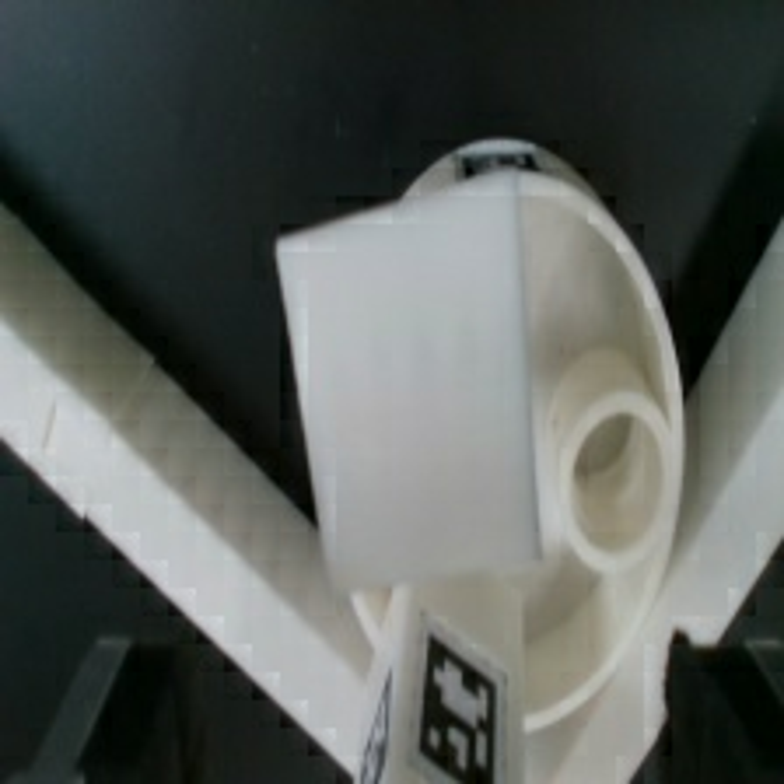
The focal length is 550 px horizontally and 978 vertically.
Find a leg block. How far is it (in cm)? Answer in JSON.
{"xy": [421, 369], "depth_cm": 8.1}
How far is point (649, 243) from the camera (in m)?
0.172
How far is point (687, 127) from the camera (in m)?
0.164
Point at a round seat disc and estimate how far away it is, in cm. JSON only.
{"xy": [624, 334], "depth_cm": 16.2}
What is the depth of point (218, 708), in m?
0.218
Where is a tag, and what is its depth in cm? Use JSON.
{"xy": [456, 701], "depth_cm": 13.8}
